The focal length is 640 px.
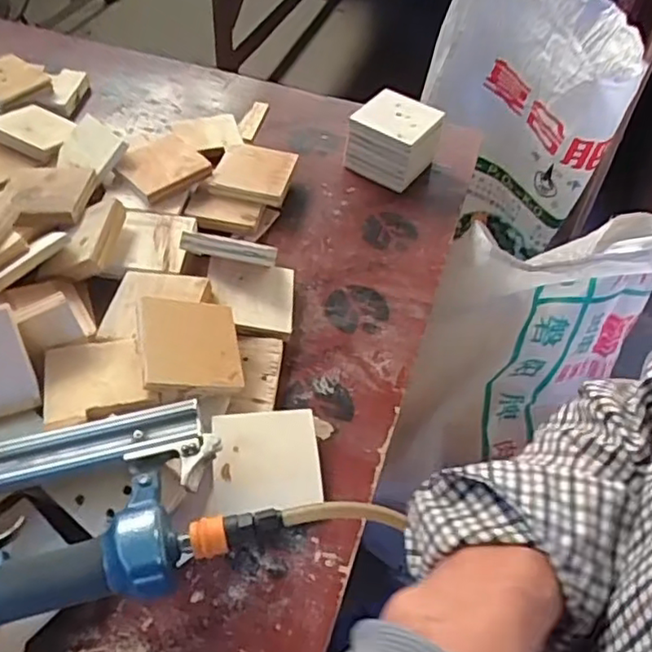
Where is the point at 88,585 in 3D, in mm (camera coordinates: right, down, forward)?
(-157, 171, 419)

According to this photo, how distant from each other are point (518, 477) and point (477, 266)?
0.493 meters

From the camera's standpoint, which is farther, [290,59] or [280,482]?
[290,59]

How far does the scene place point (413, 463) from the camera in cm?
98.2

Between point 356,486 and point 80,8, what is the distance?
6.922 ft

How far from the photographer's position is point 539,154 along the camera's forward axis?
3.778ft

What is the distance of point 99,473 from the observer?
50.3 cm

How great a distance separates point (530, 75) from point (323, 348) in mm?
727

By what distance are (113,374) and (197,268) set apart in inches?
5.96

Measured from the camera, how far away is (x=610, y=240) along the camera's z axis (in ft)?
3.212

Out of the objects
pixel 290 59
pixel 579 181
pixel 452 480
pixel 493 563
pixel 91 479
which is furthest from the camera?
pixel 290 59

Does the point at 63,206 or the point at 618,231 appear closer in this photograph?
the point at 63,206

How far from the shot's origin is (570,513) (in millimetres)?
302

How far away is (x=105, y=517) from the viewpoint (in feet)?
1.610

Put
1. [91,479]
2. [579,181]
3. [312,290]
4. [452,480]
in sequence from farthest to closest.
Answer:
[579,181] > [312,290] > [91,479] > [452,480]

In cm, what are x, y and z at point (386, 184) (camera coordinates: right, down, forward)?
(7.8, -18.1, 81.5)

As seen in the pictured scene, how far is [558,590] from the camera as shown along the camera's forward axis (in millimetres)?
283

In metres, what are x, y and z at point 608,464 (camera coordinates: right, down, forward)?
(0.153, 0.075, 0.344)

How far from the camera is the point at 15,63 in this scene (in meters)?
0.830

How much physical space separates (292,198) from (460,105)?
569 mm

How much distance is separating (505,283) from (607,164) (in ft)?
2.658

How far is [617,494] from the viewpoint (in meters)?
0.309

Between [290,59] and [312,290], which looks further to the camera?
[290,59]
